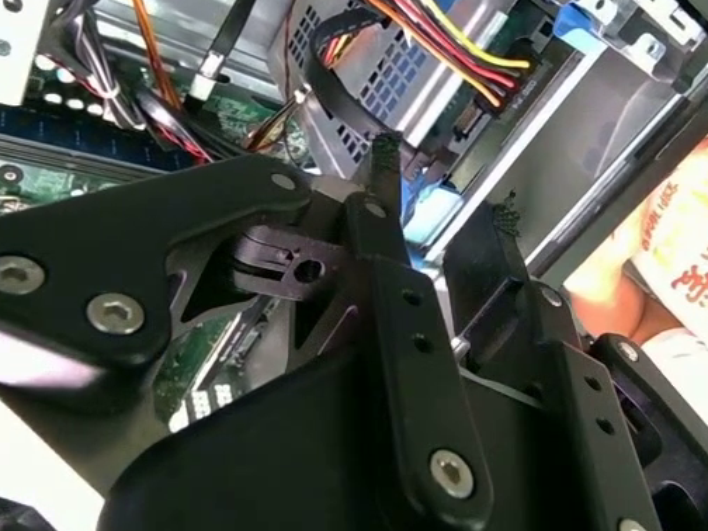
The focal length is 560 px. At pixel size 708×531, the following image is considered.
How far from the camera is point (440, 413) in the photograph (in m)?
0.071

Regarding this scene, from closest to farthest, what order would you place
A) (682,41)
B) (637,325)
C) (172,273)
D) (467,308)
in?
1. (172,273)
2. (467,308)
3. (682,41)
4. (637,325)

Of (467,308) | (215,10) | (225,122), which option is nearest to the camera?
(467,308)

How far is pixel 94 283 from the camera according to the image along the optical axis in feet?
0.232

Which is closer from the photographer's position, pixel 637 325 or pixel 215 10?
pixel 215 10

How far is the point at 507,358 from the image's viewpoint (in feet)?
0.360

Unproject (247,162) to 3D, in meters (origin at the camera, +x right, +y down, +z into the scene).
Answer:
(-0.020, -0.020, 0.107)

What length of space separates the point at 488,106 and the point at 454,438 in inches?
5.56

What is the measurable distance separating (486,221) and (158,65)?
175 mm

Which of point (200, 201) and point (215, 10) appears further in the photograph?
point (215, 10)

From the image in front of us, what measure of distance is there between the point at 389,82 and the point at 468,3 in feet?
0.138

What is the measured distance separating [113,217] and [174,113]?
173 mm

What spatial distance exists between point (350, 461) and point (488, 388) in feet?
0.100

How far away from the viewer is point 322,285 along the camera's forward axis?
0.361 ft

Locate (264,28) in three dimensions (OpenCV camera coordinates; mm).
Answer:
(-48, -127, 295)

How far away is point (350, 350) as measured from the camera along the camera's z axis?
0.275 ft

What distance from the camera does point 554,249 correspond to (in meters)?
0.238

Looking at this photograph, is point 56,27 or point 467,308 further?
point 56,27

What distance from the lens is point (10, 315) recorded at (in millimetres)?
63

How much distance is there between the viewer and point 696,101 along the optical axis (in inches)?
7.71

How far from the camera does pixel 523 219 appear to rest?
26.1cm

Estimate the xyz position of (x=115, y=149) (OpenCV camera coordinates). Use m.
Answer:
(-0.116, -0.057, 0.276)
